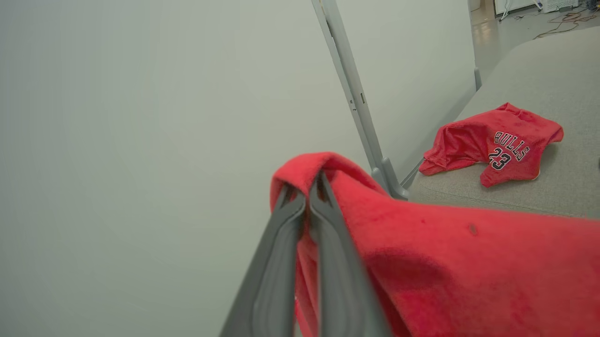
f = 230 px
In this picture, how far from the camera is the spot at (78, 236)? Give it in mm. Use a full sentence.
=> The spot at (78, 236) is at a depth of 366 mm.
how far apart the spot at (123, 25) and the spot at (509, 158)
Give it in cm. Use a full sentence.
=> The vector from the spot at (123, 25) to the spot at (509, 158) has a length of 69.9 cm.
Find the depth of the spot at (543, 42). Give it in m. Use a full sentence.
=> The camera is separated from the spot at (543, 42) by 0.852 m.
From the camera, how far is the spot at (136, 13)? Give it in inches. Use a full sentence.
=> The spot at (136, 13) has a depth from the camera of 14.7 in.
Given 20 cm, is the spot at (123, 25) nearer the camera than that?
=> No
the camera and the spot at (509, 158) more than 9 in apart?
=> Yes
